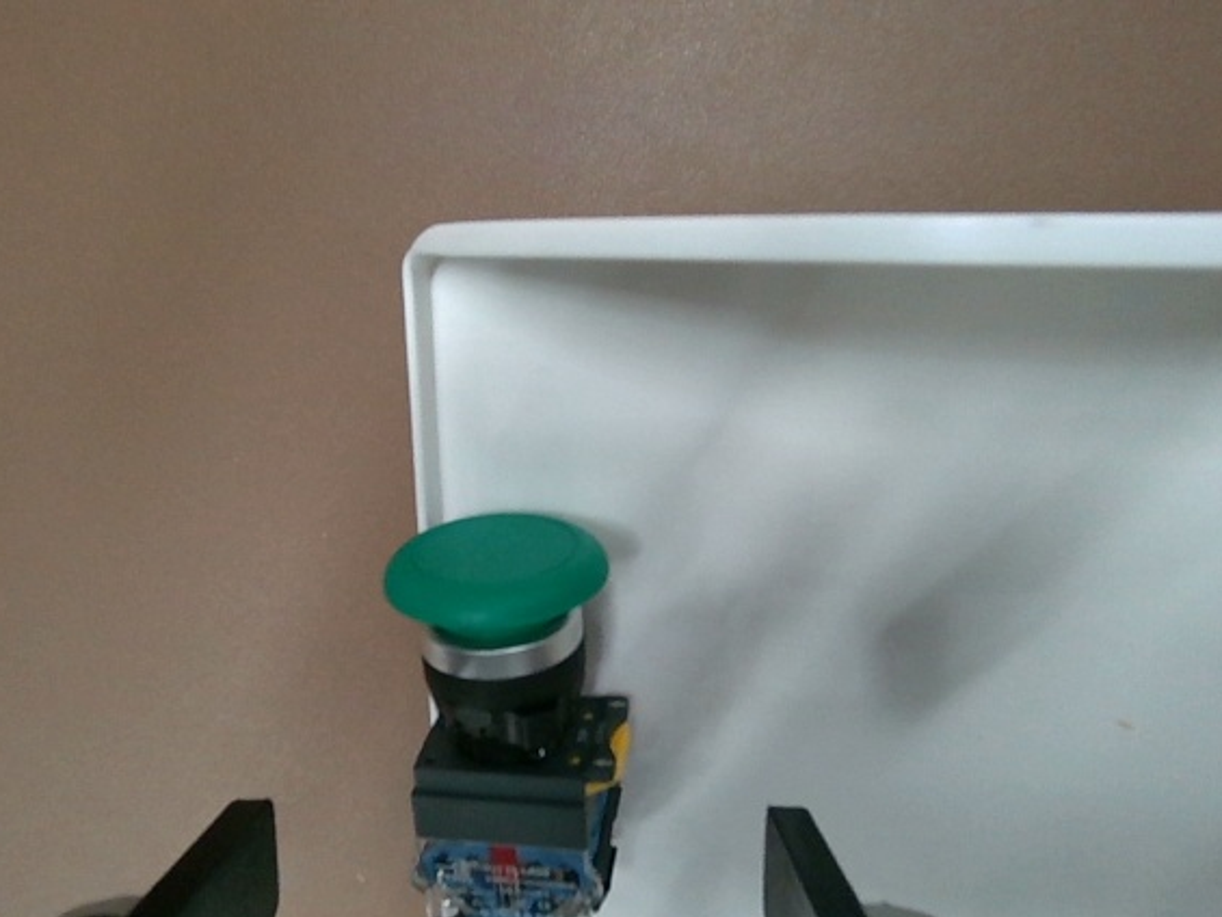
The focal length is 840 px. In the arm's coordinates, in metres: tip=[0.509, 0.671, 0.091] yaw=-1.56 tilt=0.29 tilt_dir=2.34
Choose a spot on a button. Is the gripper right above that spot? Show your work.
Button: at (507, 732)
Spot straight below the gripper: (527, 826)
Gap right in the picture ≈ -0.002 m
Gap up in the picture ≈ 0.026 m
Picture right, in the arm's axes = (cos(yaw), sin(yaw)) = (cos(-1.56), sin(-1.56)) = (0.011, -1.000)
Picture up, in the arm's axes = (-sin(yaw), cos(yaw)) = (1.000, 0.011)
Move = gap right × picture right + gap up × picture up = -0.002 × (0.011, -1.000) + 0.026 × (1.000, 0.011) = (0.026, 0.002) m
Target = tip + move = (0.509, 0.671) + (0.026, 0.002) = (0.535, 0.673) m
Distance to move = √(0.026² + 0.002²) = 0.026 m
Lined up (within 0.02 m)? 0.026 ≥ 0.02, so no
